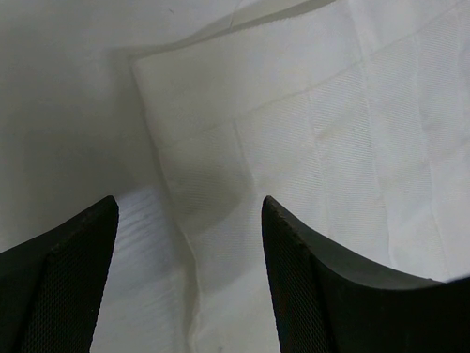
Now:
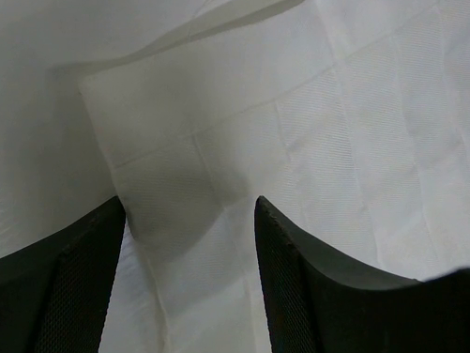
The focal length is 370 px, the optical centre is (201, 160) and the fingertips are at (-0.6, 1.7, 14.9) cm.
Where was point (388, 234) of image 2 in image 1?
[400, 224]
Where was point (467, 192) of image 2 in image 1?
out of view
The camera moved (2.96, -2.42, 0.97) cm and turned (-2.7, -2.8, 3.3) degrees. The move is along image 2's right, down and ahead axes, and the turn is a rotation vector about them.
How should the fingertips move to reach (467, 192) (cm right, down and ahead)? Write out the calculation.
Same point in image 1: out of view, so can't triangulate
Depth ~ 24.1 cm
Right of the camera ~ 17.6 cm
Down from the camera ~ 2.2 cm
From the fingertips = (right, down, depth) - fingertips = (17.6, 2.2, 24.1) - (-0.6, 1.7, 14.9) = (18.2, 0.5, 9.2) cm
Between the fingers? no
